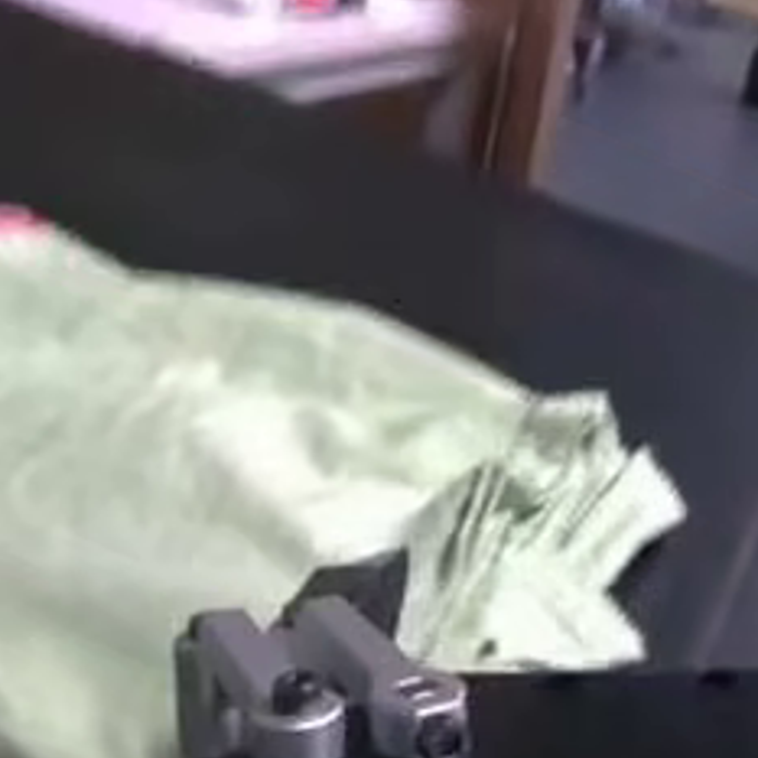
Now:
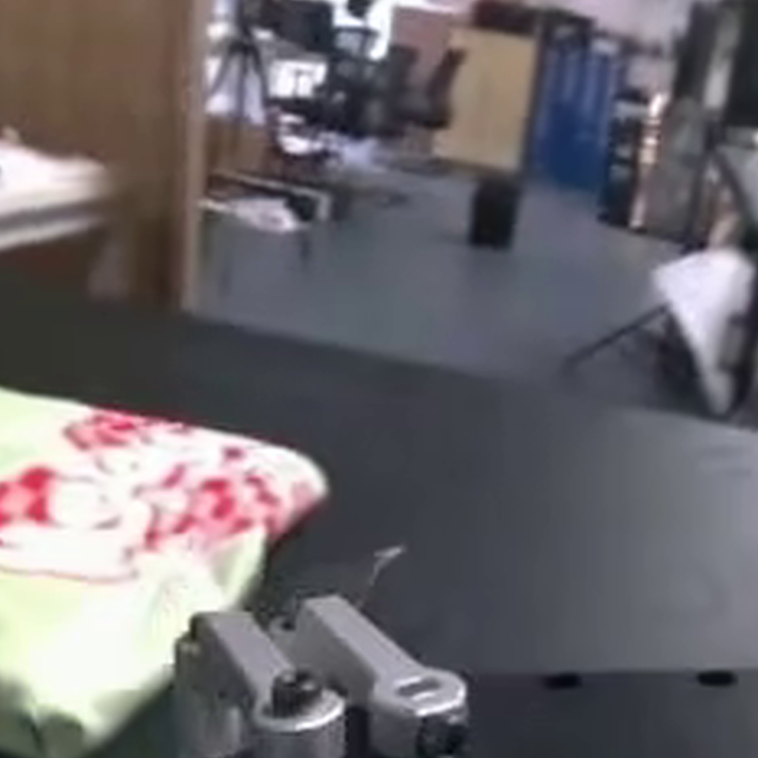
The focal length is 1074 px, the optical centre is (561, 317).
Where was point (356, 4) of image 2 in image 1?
out of view
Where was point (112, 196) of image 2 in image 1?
[464, 38]
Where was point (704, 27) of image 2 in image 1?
out of view
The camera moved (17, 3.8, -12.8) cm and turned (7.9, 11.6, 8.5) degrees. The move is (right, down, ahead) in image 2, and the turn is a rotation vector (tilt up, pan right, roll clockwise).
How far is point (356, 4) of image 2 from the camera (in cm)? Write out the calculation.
Same point in image 1: out of view, so can't triangulate
Estimated depth ≈ 697.9 cm
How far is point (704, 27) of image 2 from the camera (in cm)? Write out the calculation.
Same point in image 1: out of view, so can't triangulate
Estimated depth ≈ 317.3 cm
